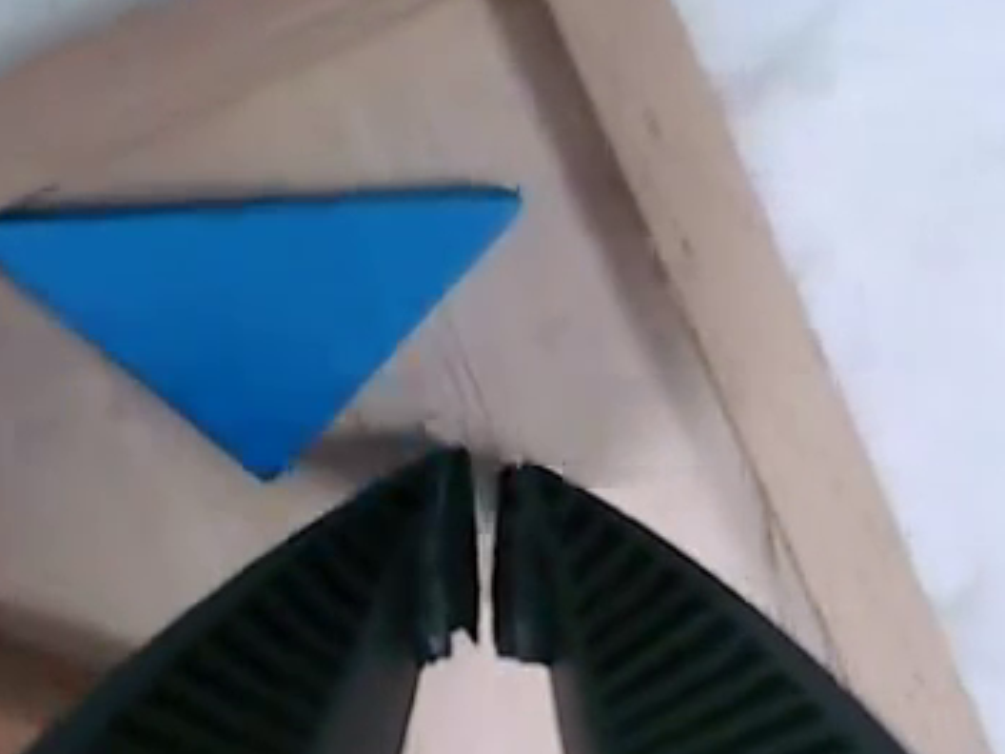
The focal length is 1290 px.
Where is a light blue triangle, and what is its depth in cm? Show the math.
Position in the image: (249, 301)
Edges: (245, 198), (262, 478)
Span in the image = sqrt((262 - 245)**2 + (478 - 198)**2) = 281 px
Actual span ~ 2.8 cm
Distance = focal length * actual span / span in the image = 1290 * 2.8 / 281 = 12.9 cm
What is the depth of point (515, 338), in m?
0.130
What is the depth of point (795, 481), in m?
0.132
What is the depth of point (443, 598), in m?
0.118
